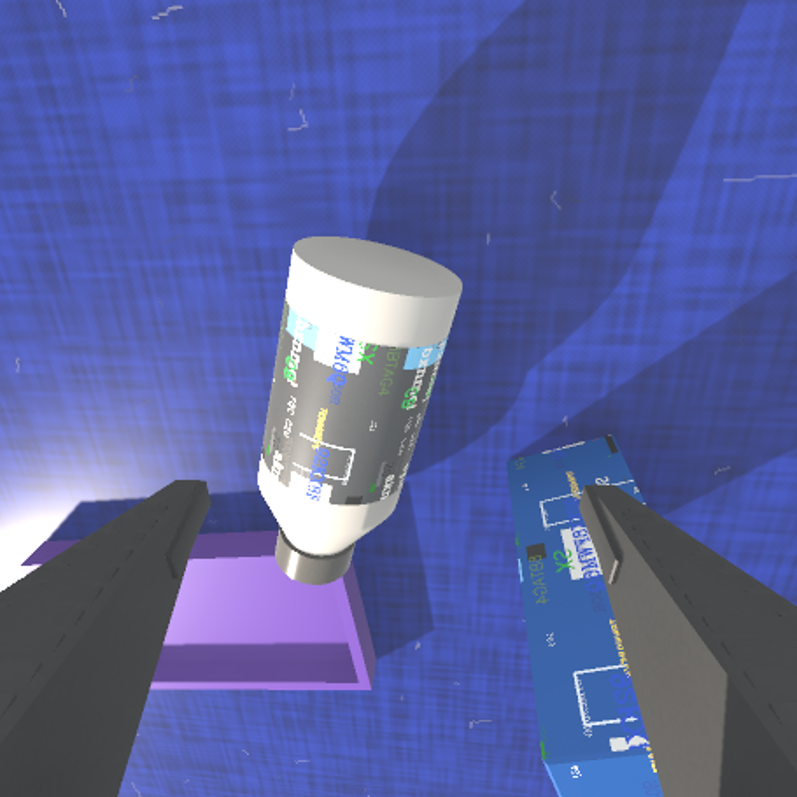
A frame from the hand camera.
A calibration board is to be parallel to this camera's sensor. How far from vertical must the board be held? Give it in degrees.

62°

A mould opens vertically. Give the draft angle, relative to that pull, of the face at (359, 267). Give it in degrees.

0°

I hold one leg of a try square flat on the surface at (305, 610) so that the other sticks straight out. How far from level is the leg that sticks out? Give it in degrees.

90°

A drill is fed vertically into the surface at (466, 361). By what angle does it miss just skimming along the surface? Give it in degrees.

90°

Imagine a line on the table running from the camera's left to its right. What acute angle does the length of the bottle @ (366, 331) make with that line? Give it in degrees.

76°

